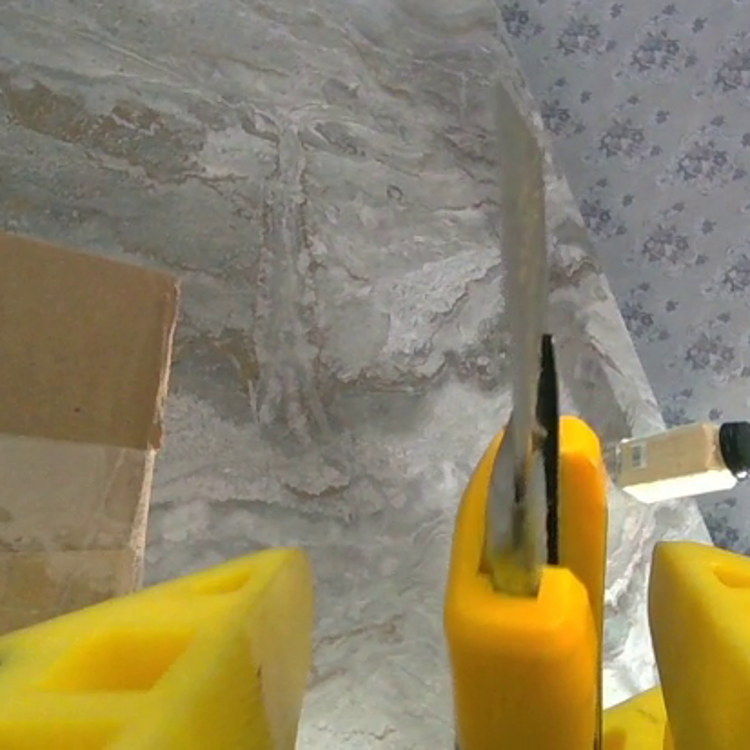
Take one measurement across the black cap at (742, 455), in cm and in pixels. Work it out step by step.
Real size ≈ 3.8 cm
Endpoints: (733, 422), (749, 475)
Size in the image = √((749 - 733)² + (475 - 422)²) = 55 px
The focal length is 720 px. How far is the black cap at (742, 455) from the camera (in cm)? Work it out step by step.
Depth = focal length × real size / size in the image = 720 × 3.8 / 55 = 49.7 cm
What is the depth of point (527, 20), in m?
0.763
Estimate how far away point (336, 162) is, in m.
0.467
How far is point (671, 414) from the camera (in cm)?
73.4
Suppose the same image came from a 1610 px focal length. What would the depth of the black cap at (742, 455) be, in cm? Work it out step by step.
Depth = focal length × real size / size in the image = 1610 × 3.8 / 55 = 111.2 cm
